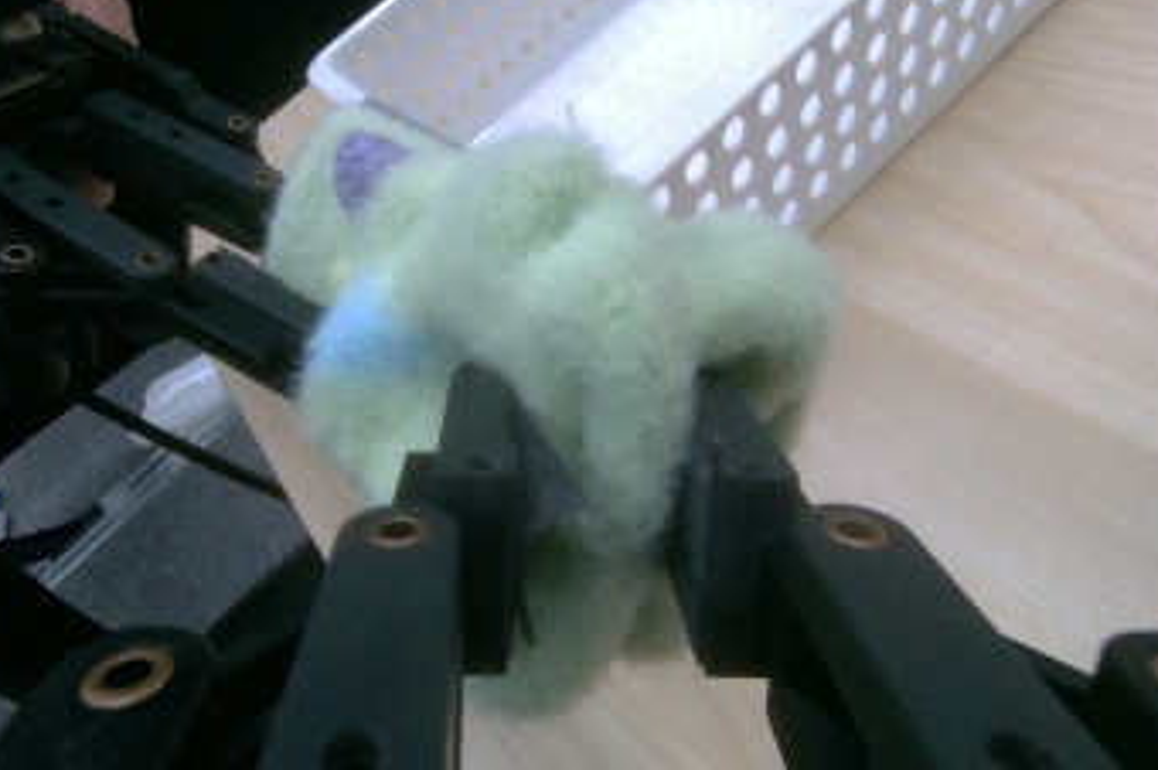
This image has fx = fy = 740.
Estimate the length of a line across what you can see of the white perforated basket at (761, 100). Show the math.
True span ≈ 24.3 cm
Opposite edges: (325, 91), (958, 91)
Span in the image = 958 - 325 = 633 px
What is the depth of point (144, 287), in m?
0.145
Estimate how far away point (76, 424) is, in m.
1.627
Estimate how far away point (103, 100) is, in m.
0.176
